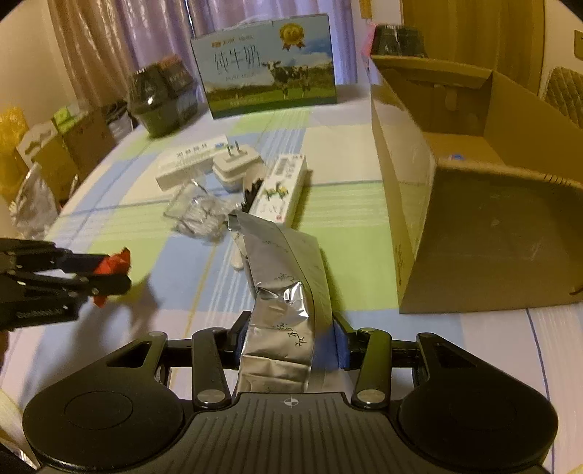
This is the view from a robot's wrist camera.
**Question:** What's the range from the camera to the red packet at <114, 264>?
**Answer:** 8.1 in

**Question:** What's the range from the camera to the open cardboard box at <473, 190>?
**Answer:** 4.2 in

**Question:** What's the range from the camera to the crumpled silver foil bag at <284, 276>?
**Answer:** 5.2 in

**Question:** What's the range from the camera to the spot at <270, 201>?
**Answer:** 10.9 in

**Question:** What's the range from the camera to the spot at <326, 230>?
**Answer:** 10.9 in

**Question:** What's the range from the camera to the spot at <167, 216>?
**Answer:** 12.5 in

